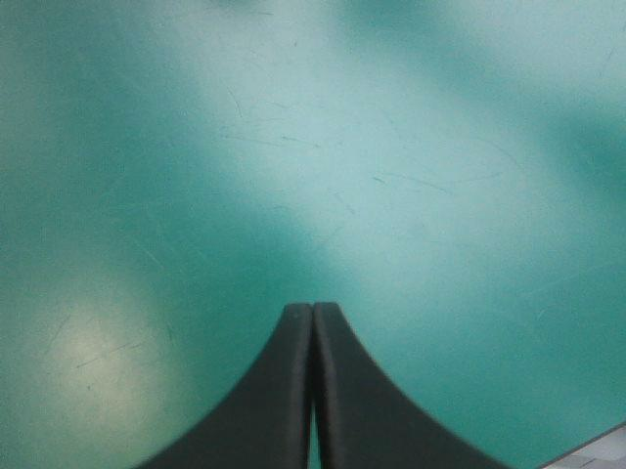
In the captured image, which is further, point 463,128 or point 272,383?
point 463,128

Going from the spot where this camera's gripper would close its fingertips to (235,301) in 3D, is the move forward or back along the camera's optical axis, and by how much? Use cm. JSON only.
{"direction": "forward", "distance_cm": 16.2}

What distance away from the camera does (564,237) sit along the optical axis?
11.52 inches

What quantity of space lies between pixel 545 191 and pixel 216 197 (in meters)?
0.20

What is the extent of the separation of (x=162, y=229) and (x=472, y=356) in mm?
197

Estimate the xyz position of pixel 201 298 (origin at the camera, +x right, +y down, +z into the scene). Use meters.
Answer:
(-0.062, 0.051, 0.281)

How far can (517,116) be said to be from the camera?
0.960 ft

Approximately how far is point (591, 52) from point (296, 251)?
0.21 metres

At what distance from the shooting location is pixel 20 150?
0.912ft

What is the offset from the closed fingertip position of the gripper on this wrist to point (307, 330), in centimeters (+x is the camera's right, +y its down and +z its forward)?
(-0.2, -0.7, -2.0)

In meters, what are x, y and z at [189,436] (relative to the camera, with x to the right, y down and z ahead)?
(-0.016, 0.031, 0.067)

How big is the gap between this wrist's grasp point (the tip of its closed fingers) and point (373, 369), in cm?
3.6

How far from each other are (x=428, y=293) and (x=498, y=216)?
0.205 feet

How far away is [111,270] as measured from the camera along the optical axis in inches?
10.98

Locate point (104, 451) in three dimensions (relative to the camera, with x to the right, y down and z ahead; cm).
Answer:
(-11.6, 13.7, 27.7)

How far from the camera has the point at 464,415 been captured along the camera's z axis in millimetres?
286

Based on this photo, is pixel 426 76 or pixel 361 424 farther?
pixel 426 76

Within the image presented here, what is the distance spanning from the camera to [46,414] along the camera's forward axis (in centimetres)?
27.5

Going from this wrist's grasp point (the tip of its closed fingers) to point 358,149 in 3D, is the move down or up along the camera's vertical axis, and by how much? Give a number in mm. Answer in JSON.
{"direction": "up", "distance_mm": 68}

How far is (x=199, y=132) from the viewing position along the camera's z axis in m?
0.28

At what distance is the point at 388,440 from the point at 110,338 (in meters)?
0.25

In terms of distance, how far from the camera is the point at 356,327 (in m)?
0.28

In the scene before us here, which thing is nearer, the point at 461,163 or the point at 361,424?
the point at 361,424

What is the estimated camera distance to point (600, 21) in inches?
11.66

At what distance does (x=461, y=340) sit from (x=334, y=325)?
0.21 metres
